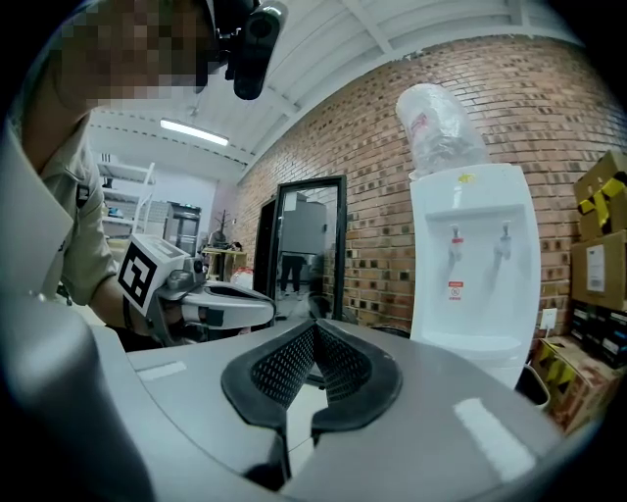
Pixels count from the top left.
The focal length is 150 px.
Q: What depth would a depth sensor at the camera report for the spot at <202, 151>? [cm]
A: 229.6 centimeters
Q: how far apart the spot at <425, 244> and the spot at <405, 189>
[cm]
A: 55.5 centimeters
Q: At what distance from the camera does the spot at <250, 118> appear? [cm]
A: 175.1 centimeters
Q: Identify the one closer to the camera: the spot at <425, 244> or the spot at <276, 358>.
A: The spot at <276, 358>
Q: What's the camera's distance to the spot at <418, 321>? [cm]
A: 28.5 centimeters
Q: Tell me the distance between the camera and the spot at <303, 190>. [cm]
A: 73.9 centimeters
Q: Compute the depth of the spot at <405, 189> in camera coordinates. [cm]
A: 70.1 centimeters
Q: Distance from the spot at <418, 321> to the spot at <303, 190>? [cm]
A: 72.3 centimeters
